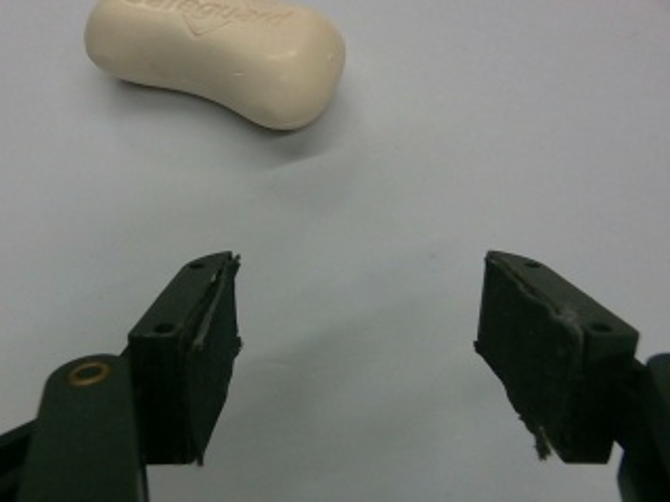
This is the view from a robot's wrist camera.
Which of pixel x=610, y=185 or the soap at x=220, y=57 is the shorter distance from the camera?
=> The soap at x=220, y=57
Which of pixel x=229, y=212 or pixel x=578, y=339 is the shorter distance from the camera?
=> Pixel x=578, y=339
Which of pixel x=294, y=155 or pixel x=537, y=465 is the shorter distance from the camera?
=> Pixel x=537, y=465
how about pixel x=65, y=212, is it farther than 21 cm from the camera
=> No
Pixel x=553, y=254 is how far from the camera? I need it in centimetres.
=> 16.4 cm
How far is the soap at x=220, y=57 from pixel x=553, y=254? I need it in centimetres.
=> 13.4 cm
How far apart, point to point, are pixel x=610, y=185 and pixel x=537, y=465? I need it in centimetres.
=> 11.5 cm
